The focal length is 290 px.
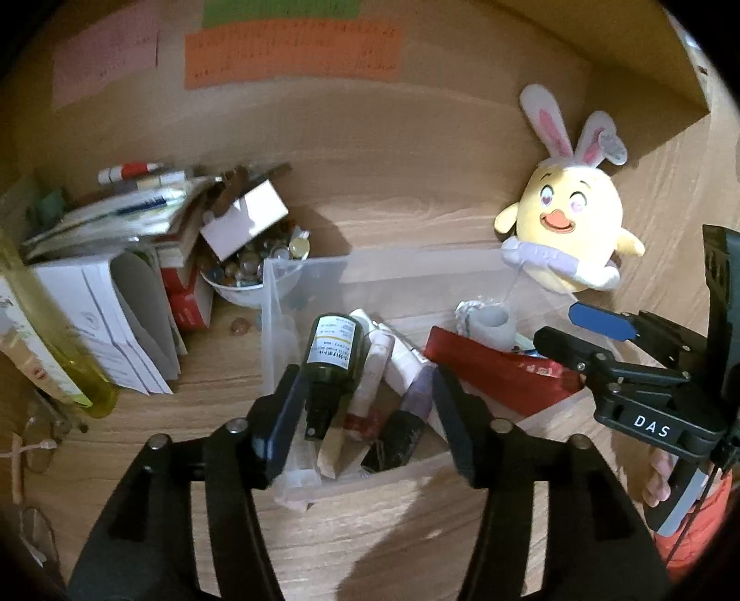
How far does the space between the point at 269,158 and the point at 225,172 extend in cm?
4.8

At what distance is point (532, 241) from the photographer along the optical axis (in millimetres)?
316

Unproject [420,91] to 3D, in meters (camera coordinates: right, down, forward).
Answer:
(0.053, -0.222, 0.241)

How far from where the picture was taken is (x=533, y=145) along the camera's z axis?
315 millimetres

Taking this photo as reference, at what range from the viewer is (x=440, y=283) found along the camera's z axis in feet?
0.859

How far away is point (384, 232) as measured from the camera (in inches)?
13.87

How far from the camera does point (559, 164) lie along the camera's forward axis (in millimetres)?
270

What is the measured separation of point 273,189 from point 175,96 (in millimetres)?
151

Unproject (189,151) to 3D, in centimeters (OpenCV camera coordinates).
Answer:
(-17.8, -14.6, 21.0)

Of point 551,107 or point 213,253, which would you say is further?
point 551,107

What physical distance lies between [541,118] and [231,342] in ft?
1.456

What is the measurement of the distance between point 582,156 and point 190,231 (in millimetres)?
455

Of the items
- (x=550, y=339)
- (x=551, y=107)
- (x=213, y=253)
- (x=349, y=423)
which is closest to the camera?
(x=550, y=339)

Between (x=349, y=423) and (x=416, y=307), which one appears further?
(x=416, y=307)

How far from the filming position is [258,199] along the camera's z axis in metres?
0.208

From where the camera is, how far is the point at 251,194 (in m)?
0.204

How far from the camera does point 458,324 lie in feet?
0.868

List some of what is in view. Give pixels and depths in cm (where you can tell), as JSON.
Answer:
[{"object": "white tape roll", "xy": [490, 323], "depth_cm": 22.8}, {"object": "yellow-green bottle", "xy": [50, 333]}, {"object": "dark green bottle", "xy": [331, 353], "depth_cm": 18.6}, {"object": "clear plastic bin", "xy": [416, 273]}, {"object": "red packet", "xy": [500, 375], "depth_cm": 18.7}]
